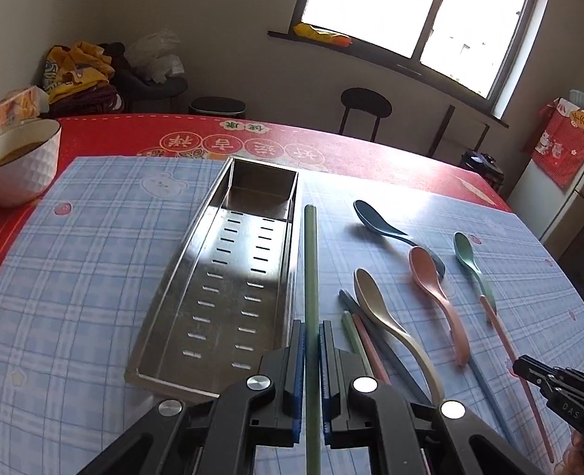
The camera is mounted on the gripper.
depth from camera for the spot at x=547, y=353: Roughly 25.3 centimeters.
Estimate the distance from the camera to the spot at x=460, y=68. Roughly 130.7 centimeters.
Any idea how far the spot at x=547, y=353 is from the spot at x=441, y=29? Roughly 167.6 centimeters.
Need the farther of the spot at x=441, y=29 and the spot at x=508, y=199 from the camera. The spot at x=508, y=199.
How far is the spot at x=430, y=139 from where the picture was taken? Roughly 145.6 centimeters.
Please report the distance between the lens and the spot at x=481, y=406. Roughly 19.2 centimeters.
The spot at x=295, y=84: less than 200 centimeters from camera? Yes.
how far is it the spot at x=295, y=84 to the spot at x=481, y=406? Roughly 131.4 centimeters.
